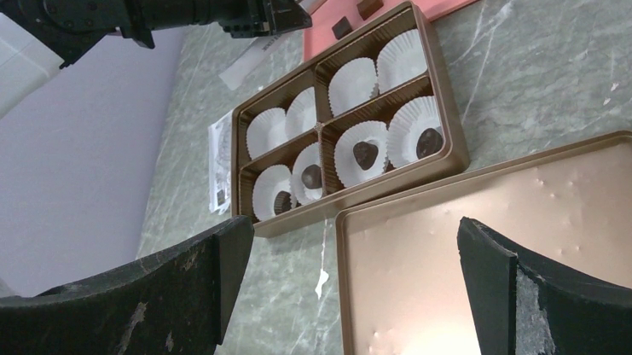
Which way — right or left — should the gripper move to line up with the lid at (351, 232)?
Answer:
Left.
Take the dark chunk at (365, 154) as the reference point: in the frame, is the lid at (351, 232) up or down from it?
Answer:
Down.
